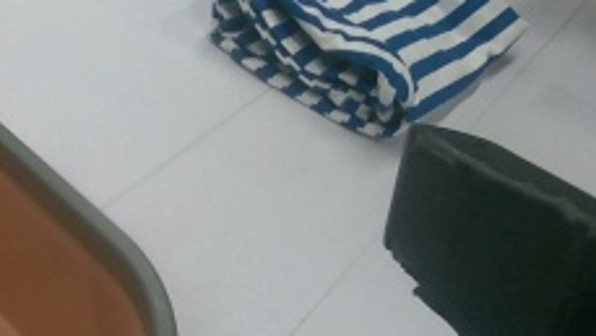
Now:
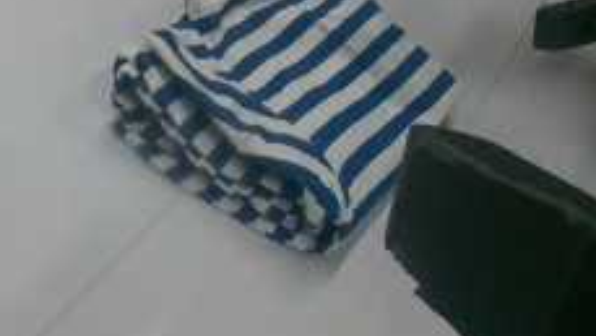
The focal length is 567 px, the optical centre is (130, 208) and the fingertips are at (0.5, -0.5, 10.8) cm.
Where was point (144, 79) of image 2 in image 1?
out of view
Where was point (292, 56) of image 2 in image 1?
out of view
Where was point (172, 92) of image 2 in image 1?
[266, 1]
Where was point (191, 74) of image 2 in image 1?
out of view
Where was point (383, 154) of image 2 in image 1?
[449, 66]
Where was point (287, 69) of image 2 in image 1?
out of view
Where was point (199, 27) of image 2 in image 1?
out of view
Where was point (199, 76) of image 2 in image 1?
out of view
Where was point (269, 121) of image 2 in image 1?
[349, 28]
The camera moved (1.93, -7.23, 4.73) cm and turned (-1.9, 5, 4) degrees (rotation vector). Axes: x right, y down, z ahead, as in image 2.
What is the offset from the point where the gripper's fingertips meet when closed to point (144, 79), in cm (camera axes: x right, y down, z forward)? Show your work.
Same point in image 1: out of view, so can't triangulate
Estimated depth ≈ 25.3 cm
Right of the camera = (x - centre x) × depth / focal length = (144 - 130) × 25.3 / 567 = 0.6 cm
Down from the camera = (y - centre y) × depth / focal length = (79 - 208) × 25.3 / 567 = -5.8 cm
Offset = (right, down, depth) - fingertips = (0.6, -5.8, 25.3) - (0.5, -0.5, 10.8) = (0.1, -5.3, 14.5) cm
Is that point where the fingertips would close? no
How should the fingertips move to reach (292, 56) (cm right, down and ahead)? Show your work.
Same point in image 1: out of view, so can't triangulate
Estimated depth ≈ 29.7 cm
Right of the camera = (x - centre x) × depth / focal length = (292 - 130) × 29.7 / 567 = 8.5 cm
Down from the camera = (y - centre y) × depth / focal length = (56 - 208) × 29.7 / 567 = -8.0 cm
Offset = (right, down, depth) - fingertips = (8.5, -8.0, 29.7) - (0.5, -0.5, 10.8) = (8.0, -7.5, 18.9) cm
Is that point where the fingertips would close? no
